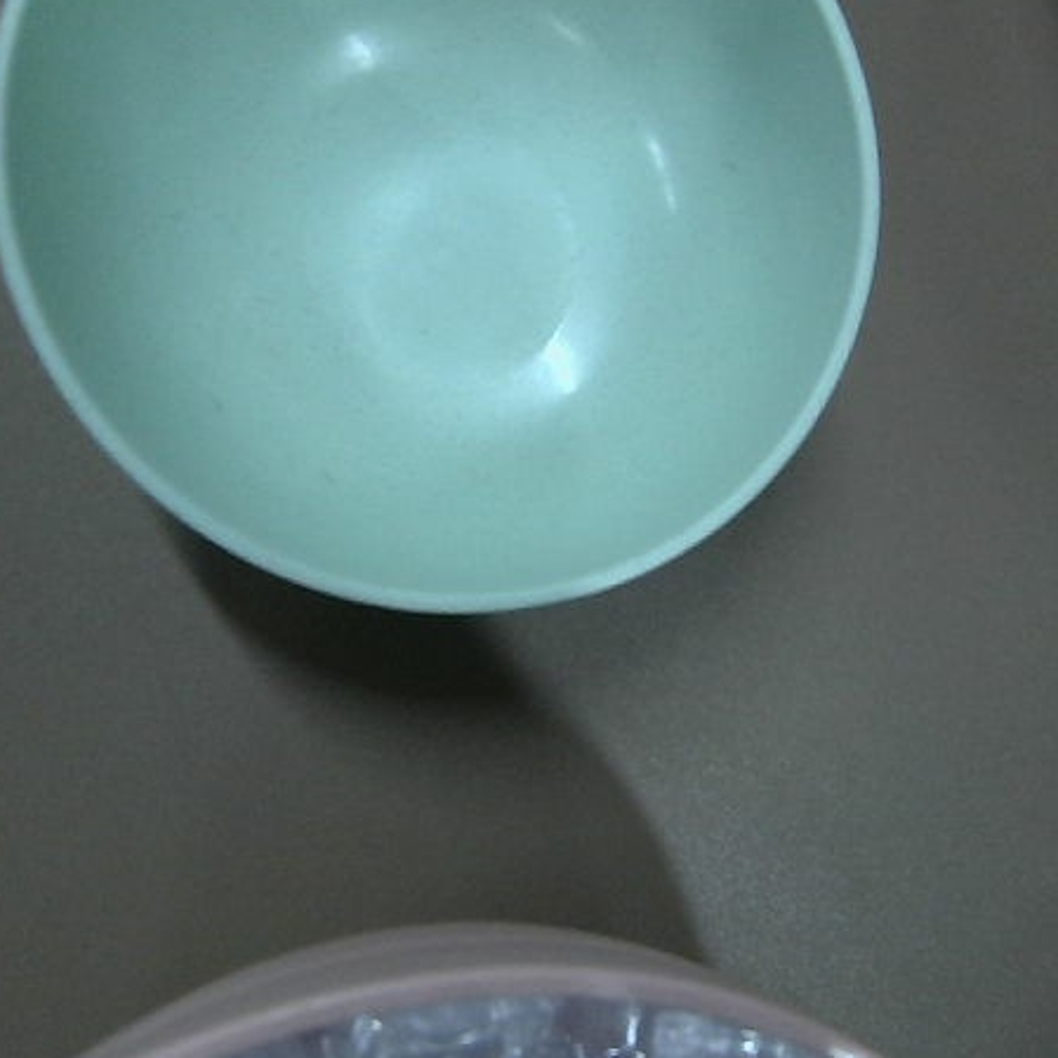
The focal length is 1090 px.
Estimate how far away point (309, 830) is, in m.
0.218
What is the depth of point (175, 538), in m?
0.212
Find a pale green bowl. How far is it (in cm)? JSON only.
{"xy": [453, 281], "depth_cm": 21.7}
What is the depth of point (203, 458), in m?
0.173
